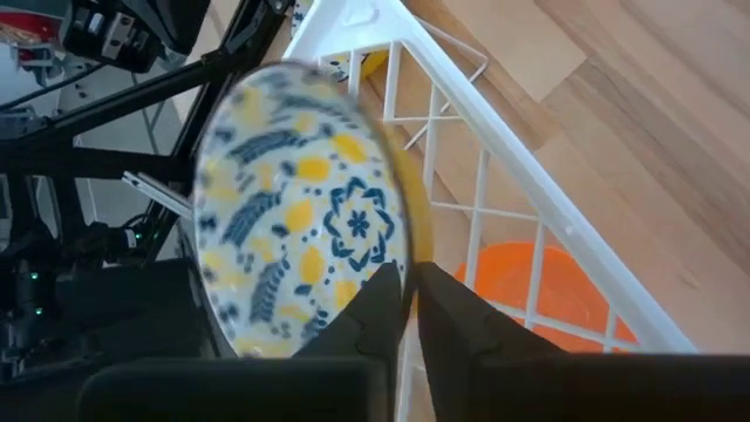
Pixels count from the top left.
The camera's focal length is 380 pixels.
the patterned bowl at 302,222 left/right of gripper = left
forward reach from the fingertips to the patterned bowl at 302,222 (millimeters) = 42
